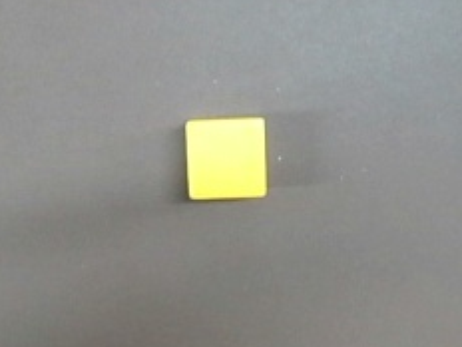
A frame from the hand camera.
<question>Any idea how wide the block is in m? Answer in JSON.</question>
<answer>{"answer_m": 0.050}</answer>
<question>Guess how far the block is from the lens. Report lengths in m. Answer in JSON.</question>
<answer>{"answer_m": 0.492}</answer>
